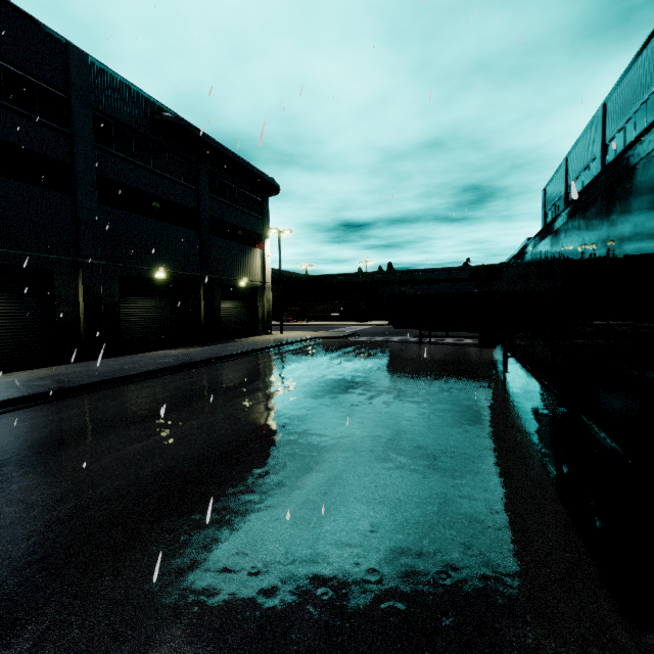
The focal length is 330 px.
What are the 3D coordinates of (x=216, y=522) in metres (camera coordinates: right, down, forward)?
(-1.39, 2.45, 4.10)

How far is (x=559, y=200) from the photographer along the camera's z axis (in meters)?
30.7

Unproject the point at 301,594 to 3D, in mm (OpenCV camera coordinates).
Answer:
(-234, 2496, 3055)

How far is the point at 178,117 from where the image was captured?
65.1ft

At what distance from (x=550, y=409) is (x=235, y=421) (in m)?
7.93

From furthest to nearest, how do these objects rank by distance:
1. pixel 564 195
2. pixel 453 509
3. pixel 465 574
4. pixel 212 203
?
pixel 564 195
pixel 212 203
pixel 453 509
pixel 465 574

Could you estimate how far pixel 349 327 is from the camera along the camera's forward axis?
45.4 meters

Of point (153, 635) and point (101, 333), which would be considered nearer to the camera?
point (153, 635)

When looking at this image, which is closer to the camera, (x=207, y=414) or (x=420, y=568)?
(x=420, y=568)

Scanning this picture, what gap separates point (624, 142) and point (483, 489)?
23512mm

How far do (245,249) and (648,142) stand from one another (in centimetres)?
2757

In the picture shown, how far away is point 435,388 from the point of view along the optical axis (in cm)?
1065

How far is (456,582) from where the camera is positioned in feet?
10.3

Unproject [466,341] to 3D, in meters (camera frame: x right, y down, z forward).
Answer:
(10.53, 1.12, 24.69)

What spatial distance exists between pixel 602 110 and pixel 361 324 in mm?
33436

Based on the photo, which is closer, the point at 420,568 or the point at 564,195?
the point at 420,568

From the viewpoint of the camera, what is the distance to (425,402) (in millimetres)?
9172

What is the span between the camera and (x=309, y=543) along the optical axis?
12.2 feet

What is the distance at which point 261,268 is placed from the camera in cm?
3008

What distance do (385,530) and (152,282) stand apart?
66.7ft

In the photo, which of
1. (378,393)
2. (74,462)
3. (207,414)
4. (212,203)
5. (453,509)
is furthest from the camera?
(212,203)

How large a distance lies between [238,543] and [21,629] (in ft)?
6.05

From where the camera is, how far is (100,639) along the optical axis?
8.74 ft
